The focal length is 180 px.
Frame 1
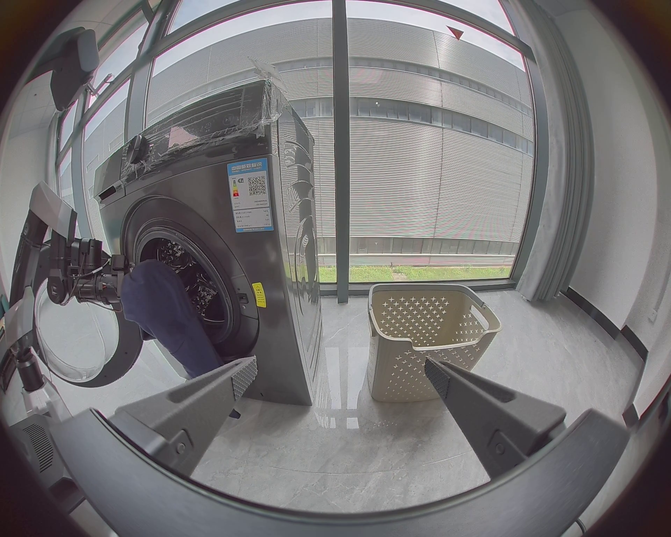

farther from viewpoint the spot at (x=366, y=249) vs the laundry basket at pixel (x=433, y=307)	the spot at (x=366, y=249)
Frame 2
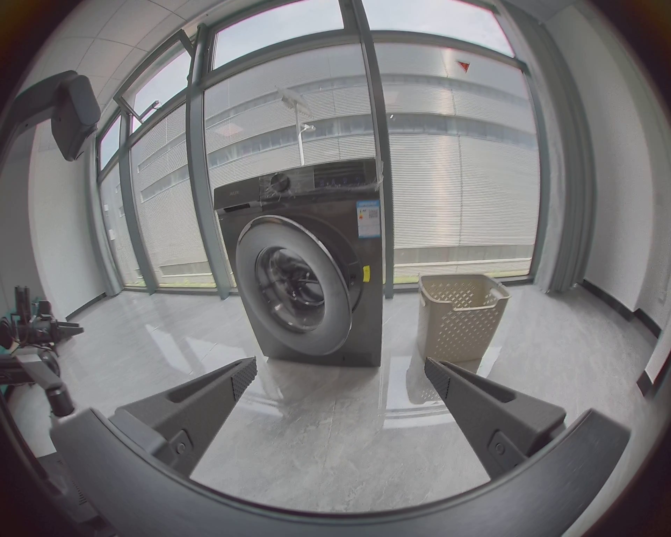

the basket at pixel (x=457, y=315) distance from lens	608 millimeters
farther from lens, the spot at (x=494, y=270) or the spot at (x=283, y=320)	the spot at (x=494, y=270)
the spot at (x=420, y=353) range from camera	780 millimeters
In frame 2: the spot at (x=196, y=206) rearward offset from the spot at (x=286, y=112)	197 millimeters
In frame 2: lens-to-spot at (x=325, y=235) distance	565 millimeters
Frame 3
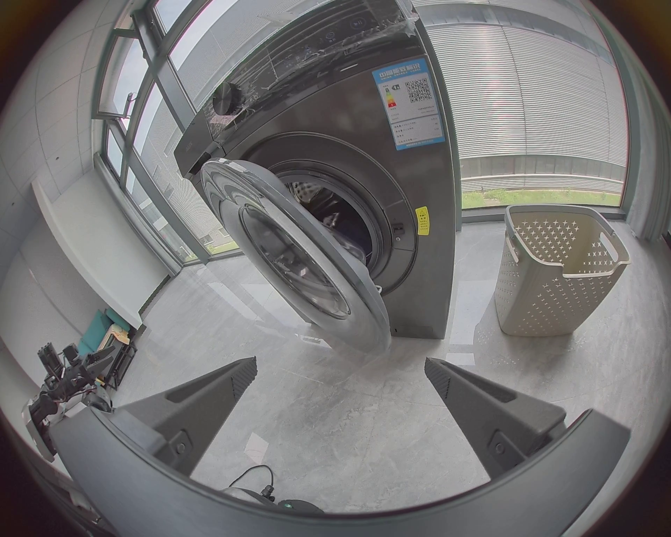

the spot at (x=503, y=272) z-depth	449 millimeters
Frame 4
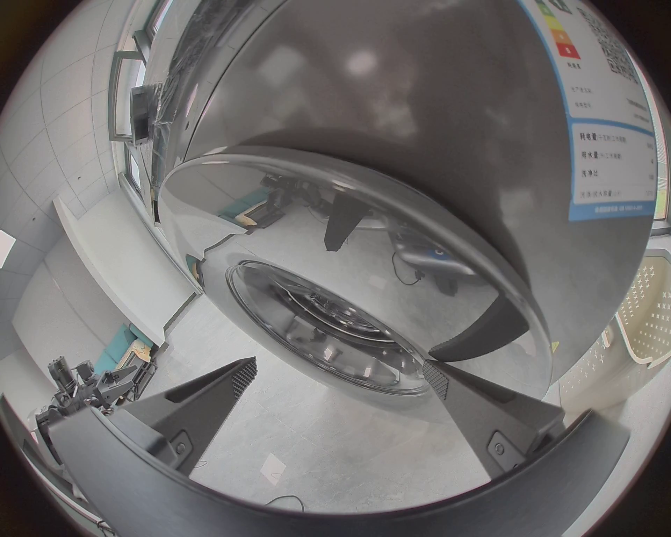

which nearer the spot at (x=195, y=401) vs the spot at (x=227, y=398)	the spot at (x=195, y=401)
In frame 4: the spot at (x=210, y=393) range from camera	61 millimeters
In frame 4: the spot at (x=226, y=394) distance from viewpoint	71 millimeters
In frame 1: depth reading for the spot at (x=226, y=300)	347 millimeters
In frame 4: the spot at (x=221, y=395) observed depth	68 millimeters
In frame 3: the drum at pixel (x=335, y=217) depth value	381 millimeters
